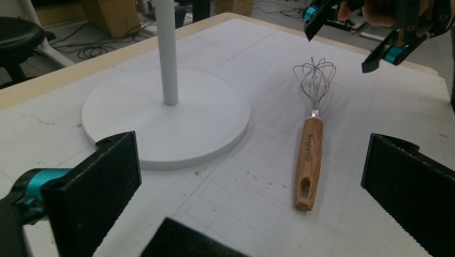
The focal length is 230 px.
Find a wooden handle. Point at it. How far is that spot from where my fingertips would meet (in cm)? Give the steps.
Where the fingertips would meet: at (247, 144), depth ≈ 11.4 cm
Wooden handle: at (310, 152), depth ≈ 24.4 cm
Forward = object depth − fingertip depth = 24.4 − 11.4 = 13.0 cm
Right of the fingertips ≈ 7.8 cm
Down from the fingertips ≈ 1.8 cm
Distance = √(forward² + right² + down²) = √(13.0² + 7.8² + 1.8²) = 15.3 cm
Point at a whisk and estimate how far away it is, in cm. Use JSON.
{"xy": [314, 75], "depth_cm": 42.9}
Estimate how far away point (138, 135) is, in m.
0.26
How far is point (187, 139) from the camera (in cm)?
25.7
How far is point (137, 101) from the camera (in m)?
0.30
